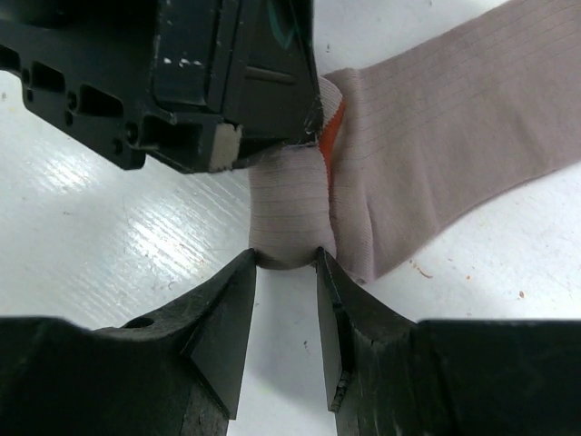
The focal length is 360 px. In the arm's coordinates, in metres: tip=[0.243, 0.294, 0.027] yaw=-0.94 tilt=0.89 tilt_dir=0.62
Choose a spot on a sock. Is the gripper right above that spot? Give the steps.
Sock: pixel (470, 115)
Going straight down, the gripper lands at: (285, 259)
Gap right in the picture ~ 0.089 m
Gap up in the picture ~ 0.068 m
Picture right, in the arm's axes = (cos(yaw), sin(yaw)) = (cos(-0.94), sin(-0.94)) = (0.590, -0.808)
Picture up, in the arm's axes = (-sin(yaw), cos(yaw)) = (0.808, 0.590)
Move = gap right * picture right + gap up * picture up = 0.089 * (0.590, -0.808) + 0.068 * (0.808, 0.590) = (0.107, -0.032) m
Goal = tip + move = (0.243, 0.294) + (0.107, -0.032) = (0.350, 0.262) m
Length of the move = sqrt(0.107**2 + (-0.032)**2) = 0.112 m
Lined up (within 0.02 m)? 0.112 >= 0.02, so no
